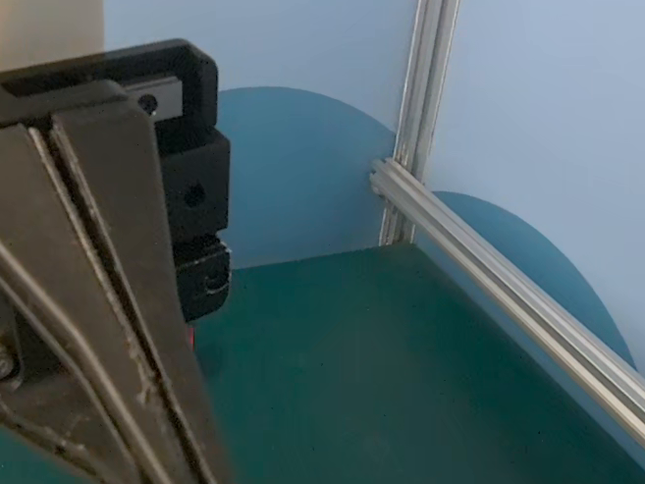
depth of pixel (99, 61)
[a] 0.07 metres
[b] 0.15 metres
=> [b] 0.15 metres
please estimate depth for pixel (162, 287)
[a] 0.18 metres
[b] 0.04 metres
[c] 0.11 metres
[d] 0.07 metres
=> [c] 0.11 metres
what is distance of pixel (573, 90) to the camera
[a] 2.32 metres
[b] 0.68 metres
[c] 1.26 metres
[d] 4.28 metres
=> [b] 0.68 metres
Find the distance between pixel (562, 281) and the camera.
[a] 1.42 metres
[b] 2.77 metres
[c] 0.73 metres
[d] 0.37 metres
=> [c] 0.73 metres
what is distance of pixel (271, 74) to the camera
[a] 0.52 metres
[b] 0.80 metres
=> [b] 0.80 metres
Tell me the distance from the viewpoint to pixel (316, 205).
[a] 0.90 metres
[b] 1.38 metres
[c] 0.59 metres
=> [a] 0.90 metres
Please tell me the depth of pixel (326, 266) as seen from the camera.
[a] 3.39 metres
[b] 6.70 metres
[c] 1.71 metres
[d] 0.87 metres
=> [d] 0.87 metres
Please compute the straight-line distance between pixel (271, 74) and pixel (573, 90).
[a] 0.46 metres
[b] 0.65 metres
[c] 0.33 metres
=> [c] 0.33 metres
